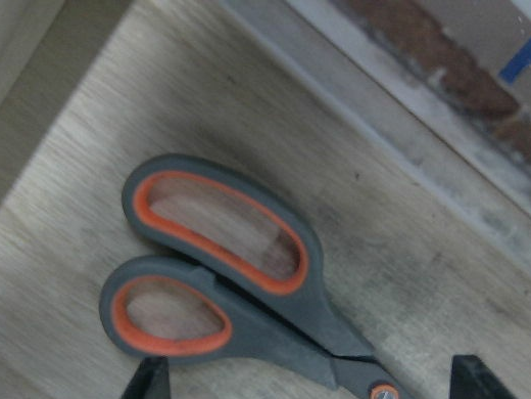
How far does the scissors near (293, 336) sit to either side of the jaws? Roughly is fine.
Answer: left: 5 mm
How far past the fingertips, in the pointing direction, is the scissors near (293, 336)? Roughly is fine.
Answer: 14 mm
